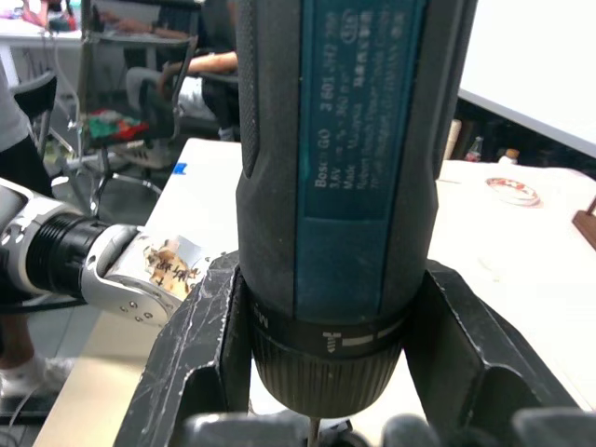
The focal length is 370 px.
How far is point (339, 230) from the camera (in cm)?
5.9
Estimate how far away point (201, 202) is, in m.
0.48
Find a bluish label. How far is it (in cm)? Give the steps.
Pixel: (367, 76)
Edges: (299, 158), (398, 161)
Span in pixels = √((398 − 299)² + (161 − 158)²) = 99 px
Real span ≈ 1.5 cm
Distance = focal length × real span ÷ span in pixels = 370 × 1.5 ÷ 99 = 5.6 cm
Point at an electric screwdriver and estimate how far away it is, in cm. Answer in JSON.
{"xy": [363, 114], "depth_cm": 5.4}
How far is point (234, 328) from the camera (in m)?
0.06
